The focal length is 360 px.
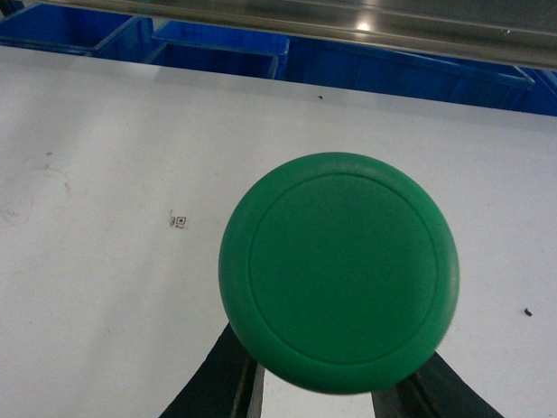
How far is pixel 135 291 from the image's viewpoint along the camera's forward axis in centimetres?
27.8

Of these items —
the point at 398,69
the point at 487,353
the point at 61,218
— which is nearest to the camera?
the point at 487,353

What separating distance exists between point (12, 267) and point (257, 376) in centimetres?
29.6

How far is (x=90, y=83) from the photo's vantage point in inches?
17.19

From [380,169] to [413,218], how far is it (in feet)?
0.034

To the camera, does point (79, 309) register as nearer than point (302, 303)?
No

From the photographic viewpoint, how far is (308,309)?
0.060m

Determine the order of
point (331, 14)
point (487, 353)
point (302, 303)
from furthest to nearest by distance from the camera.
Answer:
point (331, 14) → point (487, 353) → point (302, 303)

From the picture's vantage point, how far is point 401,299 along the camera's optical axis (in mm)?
60

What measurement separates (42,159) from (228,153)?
18.2 centimetres

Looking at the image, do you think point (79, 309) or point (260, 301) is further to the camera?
point (79, 309)

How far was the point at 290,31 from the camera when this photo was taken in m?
0.384

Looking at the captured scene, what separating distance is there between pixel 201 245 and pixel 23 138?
231 millimetres

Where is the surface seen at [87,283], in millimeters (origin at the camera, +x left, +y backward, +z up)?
(148, -279, -58)

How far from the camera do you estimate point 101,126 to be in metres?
0.392

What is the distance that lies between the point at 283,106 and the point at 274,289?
1.313 feet

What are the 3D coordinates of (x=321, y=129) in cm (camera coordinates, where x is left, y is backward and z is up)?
(-5.0, -41.6, 9.1)

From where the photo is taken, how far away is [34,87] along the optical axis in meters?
0.426

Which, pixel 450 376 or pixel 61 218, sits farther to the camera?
pixel 61 218

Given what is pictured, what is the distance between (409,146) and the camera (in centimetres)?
41.1

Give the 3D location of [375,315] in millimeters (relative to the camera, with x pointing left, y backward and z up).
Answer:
(-16, -60, -18)

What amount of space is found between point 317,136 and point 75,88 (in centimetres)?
29.1

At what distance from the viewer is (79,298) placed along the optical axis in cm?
27.2
